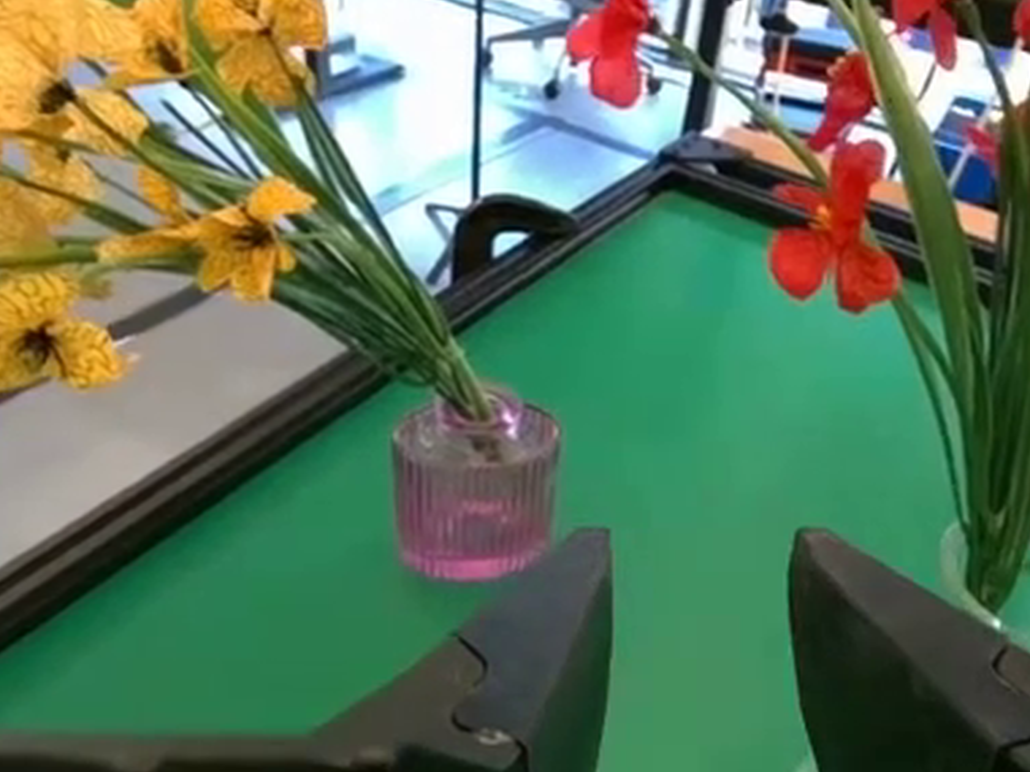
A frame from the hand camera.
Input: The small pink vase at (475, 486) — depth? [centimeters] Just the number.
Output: 33.5
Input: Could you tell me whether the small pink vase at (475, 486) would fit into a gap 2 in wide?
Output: No
